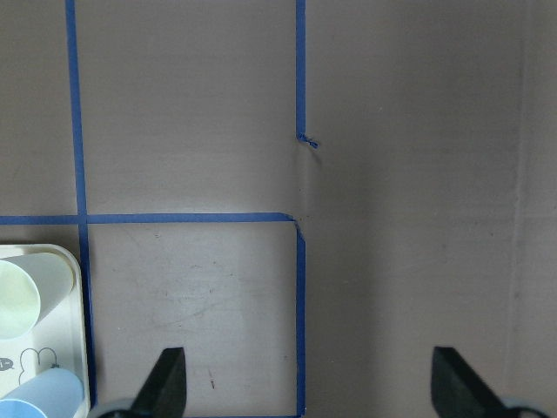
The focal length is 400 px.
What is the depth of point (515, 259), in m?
0.453
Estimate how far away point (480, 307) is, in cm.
45.9
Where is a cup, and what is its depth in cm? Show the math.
Location: (53, 395)
Edge pixels: (9, 393), (83, 393)
Size in the image = 83 - 9 = 74 px
Physical size ≈ 7.5 cm
Distance from the camera = focal length · physical size / size in the image = 400 · 7.5 / 74 = 40.5 cm
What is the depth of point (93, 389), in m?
0.470
